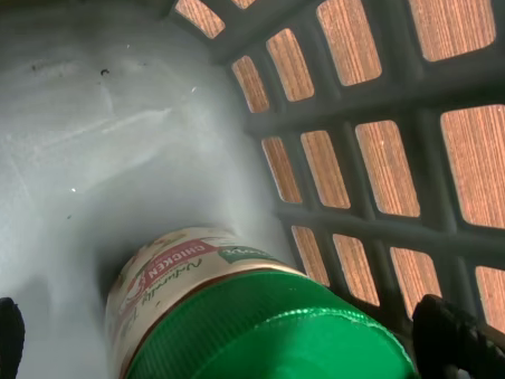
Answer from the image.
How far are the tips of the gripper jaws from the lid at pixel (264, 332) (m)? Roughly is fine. 0.02
